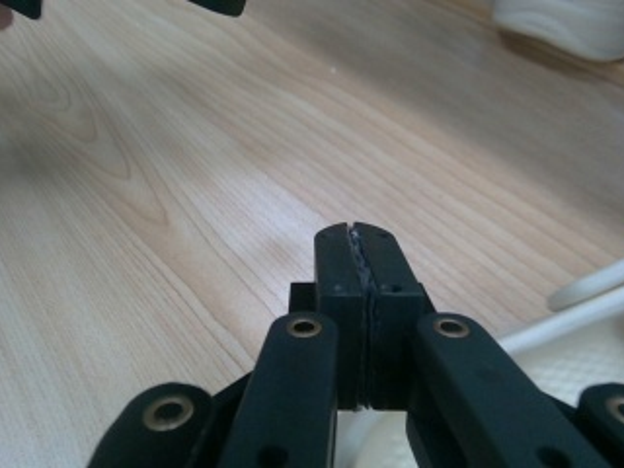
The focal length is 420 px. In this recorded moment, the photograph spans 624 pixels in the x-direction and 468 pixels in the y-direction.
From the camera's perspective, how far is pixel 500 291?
0.17m

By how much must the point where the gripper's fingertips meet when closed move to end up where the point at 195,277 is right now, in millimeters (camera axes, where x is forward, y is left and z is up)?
(74, 60, -11)

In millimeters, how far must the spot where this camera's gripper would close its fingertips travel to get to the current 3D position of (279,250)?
83

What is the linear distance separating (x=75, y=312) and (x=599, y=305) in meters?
0.19

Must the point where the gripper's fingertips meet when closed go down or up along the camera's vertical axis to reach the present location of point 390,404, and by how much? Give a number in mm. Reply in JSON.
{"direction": "down", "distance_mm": 25}

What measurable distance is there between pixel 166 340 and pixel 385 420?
9.0 centimetres

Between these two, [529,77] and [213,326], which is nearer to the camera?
[213,326]

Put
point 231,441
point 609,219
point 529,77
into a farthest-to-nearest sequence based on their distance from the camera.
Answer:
point 529,77, point 609,219, point 231,441

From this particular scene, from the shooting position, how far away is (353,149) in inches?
8.85

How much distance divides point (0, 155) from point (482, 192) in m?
0.26

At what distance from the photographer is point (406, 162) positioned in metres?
0.22

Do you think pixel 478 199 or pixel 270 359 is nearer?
pixel 270 359

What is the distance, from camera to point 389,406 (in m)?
0.08

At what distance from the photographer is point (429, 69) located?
0.26m

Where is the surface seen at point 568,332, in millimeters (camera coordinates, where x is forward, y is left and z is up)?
(106, -65, -25)

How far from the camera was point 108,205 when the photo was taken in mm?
210

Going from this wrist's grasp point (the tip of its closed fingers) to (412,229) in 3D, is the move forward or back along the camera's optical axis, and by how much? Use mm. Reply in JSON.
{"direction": "forward", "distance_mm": 83}

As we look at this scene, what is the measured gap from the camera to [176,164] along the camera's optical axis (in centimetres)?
22.4

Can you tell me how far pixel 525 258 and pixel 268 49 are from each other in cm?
20.4

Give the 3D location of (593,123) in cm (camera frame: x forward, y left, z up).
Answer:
(22.8, -15.3, 6.0)

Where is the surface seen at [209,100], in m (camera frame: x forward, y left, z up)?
(0.252, 0.061, 0.080)

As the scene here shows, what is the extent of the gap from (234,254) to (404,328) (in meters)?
0.12

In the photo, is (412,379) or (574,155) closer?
(412,379)

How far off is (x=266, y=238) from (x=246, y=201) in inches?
0.97

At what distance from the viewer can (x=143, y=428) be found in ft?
0.18

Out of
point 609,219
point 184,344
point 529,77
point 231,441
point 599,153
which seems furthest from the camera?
point 529,77

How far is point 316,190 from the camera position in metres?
0.21
